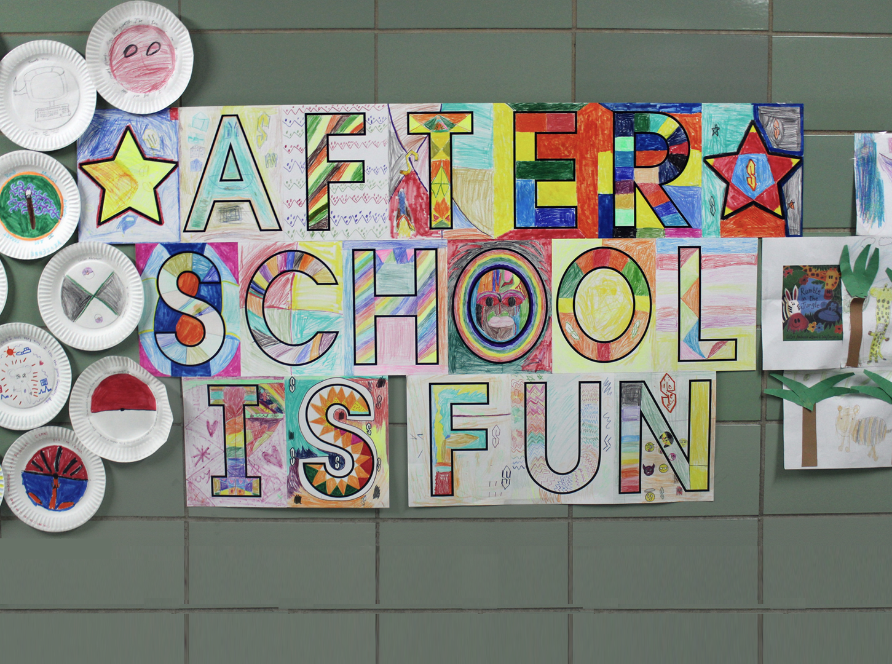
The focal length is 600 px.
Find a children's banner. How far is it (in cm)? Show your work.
Position in the image: (440, 171)
Endpoints: (84, 177), (802, 171)
Size in pixels = sqrt((802 - 84)**2 + (177 - 171)**2) = 718 px
Real size ~ 149.7 cm
Distance from the camera = focal length * real size / size in pixels = 600 * 149.7 / 718 = 125.1 cm
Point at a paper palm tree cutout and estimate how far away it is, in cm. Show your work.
Position in the image: (857, 292)
Endpoints: (852, 366), (865, 246)
Size in pixels = sqrt((865 - 852)**2 + (366 - 246)**2) = 121 px
Real size ~ 25.6 cm
Distance from the camera = focal length * real size / size in pixels = 600 * 25.6 / 121 = 126.9 cm
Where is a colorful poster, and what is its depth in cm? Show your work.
Position in the image: (561, 439)
Endpoints: (409, 442), (714, 436)
Size in pixels = sqrt((714 - 409)**2 + (442 - 436)**2) = 305 px
Real size ~ 64.8 cm
Distance from the camera = focal length * real size / size in pixels = 600 * 64.8 / 305 = 127.5 cm
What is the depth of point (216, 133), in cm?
123.8
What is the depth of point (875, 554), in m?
1.306
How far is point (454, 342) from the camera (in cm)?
125.4
